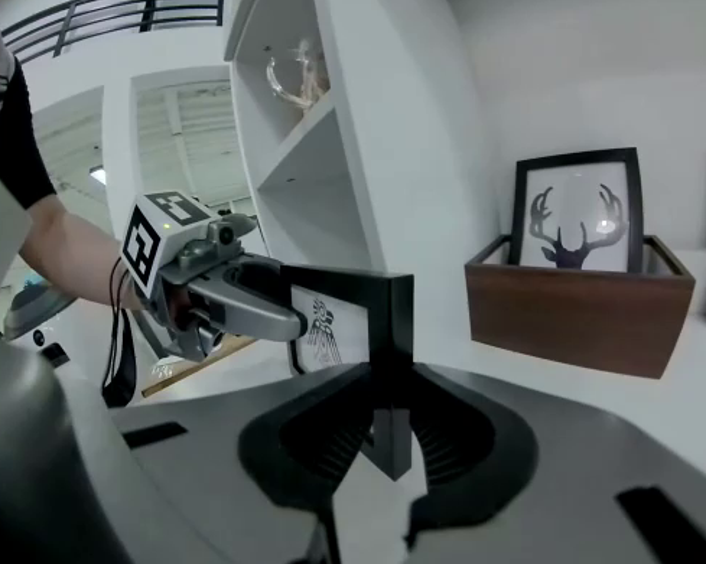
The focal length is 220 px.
[request] The spot at x=280, y=209 from the spot at x=217, y=201, distance (centimeters)?
[reply] 478.2 cm
[request] The spot at x=295, y=172 from the spot at x=439, y=123, distance (centimeters)?
[reply] 19.2 cm
[request] From the spot at x=562, y=130, how far is the spot at x=441, y=185 (centimeters)?
[reply] 19.8 cm
